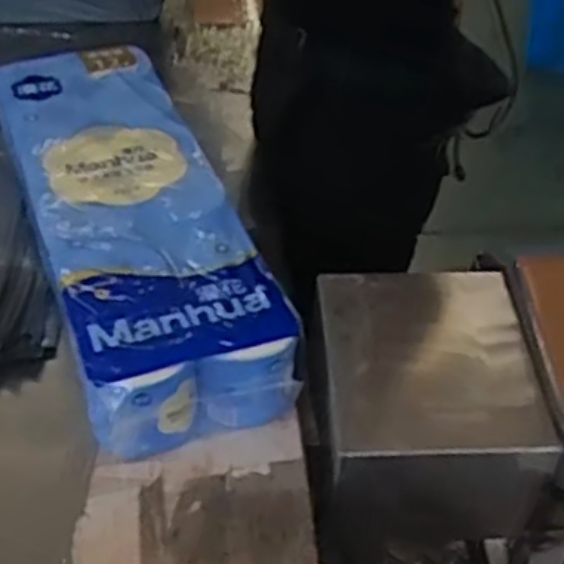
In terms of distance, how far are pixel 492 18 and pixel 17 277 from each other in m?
0.696

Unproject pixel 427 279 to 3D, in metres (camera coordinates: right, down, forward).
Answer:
(0.156, -0.003, 0.960)

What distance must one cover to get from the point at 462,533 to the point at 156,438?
32.6 cm

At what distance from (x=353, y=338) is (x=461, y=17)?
19.70 inches

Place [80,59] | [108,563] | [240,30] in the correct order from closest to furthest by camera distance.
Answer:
[108,563] < [80,59] < [240,30]

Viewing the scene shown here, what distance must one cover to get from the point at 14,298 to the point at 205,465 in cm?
30.6

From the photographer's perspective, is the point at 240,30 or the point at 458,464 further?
the point at 240,30

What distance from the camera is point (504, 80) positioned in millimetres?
1225

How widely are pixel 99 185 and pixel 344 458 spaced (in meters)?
0.425

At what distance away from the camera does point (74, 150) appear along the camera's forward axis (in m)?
1.039

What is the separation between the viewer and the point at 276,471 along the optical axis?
84.9 centimetres

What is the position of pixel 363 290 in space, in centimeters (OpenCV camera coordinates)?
(8.6, 1.0, 94.6)

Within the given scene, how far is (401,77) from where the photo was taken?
1.125 meters

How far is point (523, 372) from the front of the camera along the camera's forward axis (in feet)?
2.911

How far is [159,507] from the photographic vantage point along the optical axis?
82.0 cm

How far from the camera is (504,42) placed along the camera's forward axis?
1231mm

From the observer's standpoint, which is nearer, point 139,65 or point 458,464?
point 458,464

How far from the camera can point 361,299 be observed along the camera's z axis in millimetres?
941

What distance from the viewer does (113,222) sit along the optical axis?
3.089 feet

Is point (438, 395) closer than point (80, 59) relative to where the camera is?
Yes

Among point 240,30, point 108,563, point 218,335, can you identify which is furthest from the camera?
point 240,30

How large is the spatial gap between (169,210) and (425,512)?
414 mm

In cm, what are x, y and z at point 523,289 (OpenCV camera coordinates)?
(24.6, 0.8, 91.4)
